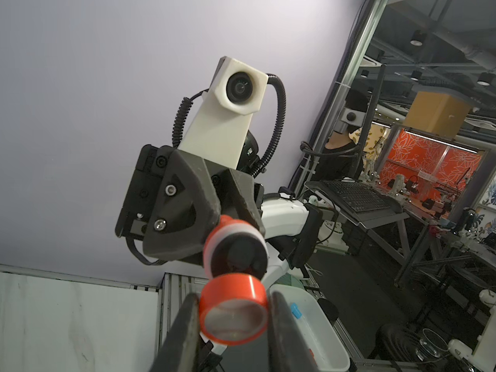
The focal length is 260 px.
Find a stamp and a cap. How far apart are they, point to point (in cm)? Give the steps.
Stamp: pixel (234, 249), depth ≈ 10.3 cm
Cap: pixel (232, 317), depth ≈ 8.6 cm
Difference across the image ≈ 1.6 cm
Depth difference = 10.3 - 8.6 = 1.7 cm
Distance = √(difference across the image² + depth difference²) = √(1.6² + 1.7²) = 2.3 cm
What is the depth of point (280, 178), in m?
0.77
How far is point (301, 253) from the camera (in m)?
0.48
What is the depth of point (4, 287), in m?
0.56
